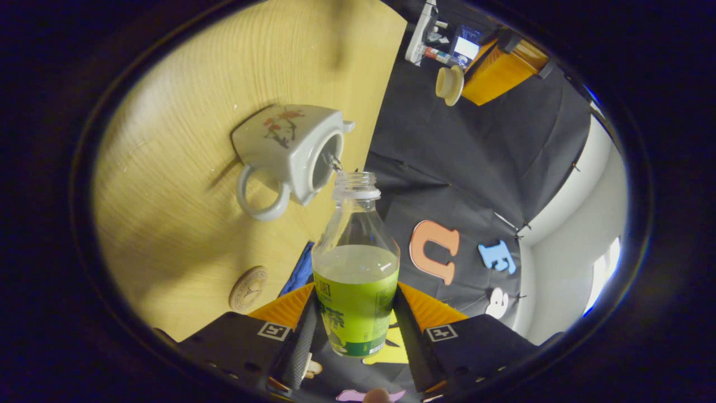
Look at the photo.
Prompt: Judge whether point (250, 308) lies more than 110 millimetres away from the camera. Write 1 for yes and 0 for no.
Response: 1

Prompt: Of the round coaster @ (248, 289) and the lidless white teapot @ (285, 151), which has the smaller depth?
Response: The lidless white teapot, it seems.

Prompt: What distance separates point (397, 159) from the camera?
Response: I'd estimate 1040 millimetres.

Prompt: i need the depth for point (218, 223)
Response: Estimated at 145 millimetres.

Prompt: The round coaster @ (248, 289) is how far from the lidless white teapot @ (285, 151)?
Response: Approximately 243 millimetres.

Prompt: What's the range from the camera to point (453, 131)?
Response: Around 847 millimetres.

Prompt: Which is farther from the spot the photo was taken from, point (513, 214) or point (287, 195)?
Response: The farther one is point (513, 214).

